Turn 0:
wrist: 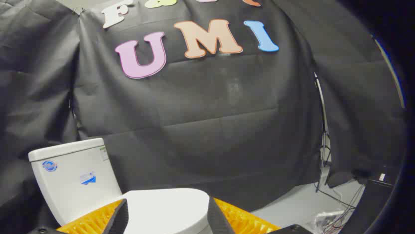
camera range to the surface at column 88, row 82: 77.6 cm
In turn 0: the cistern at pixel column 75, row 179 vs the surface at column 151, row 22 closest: the cistern at pixel column 75, row 179
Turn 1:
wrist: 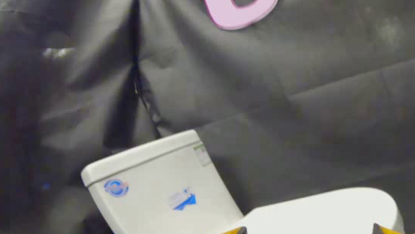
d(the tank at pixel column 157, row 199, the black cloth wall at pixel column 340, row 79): 62.4 cm
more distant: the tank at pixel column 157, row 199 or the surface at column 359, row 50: the surface at column 359, row 50
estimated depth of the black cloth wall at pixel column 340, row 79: 65.6 cm
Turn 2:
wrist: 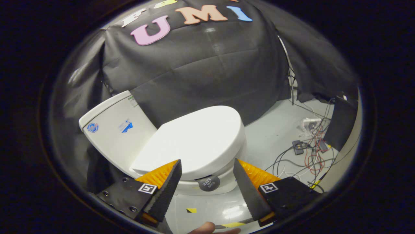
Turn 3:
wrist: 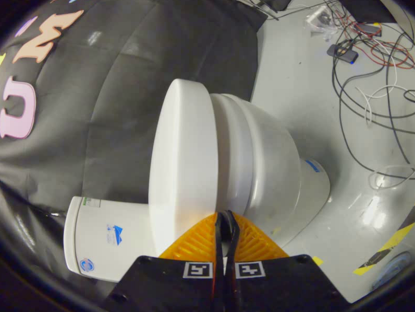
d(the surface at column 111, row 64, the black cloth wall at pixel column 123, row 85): 12.3 cm
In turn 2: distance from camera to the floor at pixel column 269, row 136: 67.9 cm
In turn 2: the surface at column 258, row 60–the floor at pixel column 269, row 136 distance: 65.6 cm
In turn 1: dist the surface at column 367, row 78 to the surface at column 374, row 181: 37.8 cm
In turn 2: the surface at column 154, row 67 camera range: 54.3 cm
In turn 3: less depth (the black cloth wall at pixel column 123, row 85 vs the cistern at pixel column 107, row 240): the cistern
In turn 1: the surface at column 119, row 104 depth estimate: 86.9 cm
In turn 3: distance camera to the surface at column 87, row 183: 61.3 cm
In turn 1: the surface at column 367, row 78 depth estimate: 61.6 cm
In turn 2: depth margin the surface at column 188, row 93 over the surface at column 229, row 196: 26.3 cm
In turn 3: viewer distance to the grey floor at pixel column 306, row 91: 50.1 cm
